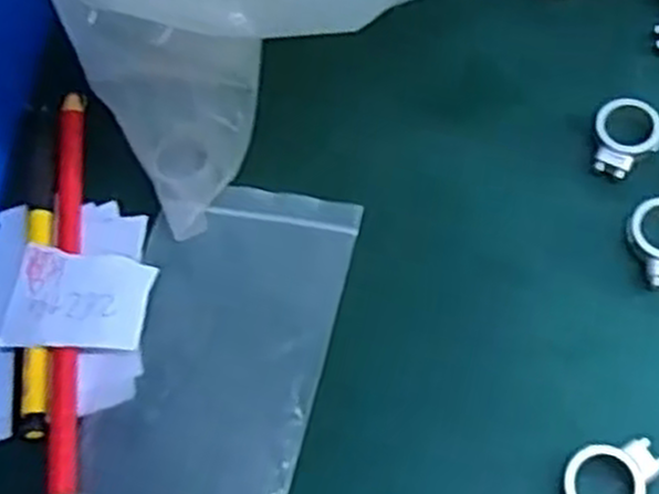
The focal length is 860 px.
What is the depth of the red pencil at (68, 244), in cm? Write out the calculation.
Edge pixels: (71, 94), (61, 493)
Physical size parallel to the image plane ≈ 15.7 cm
Size in the image = √((71 - 61)² + (493 - 94)²) = 399 px
Depth = focal length · physical size / size in the image = 860 · 15.7 / 399 = 33.8 cm
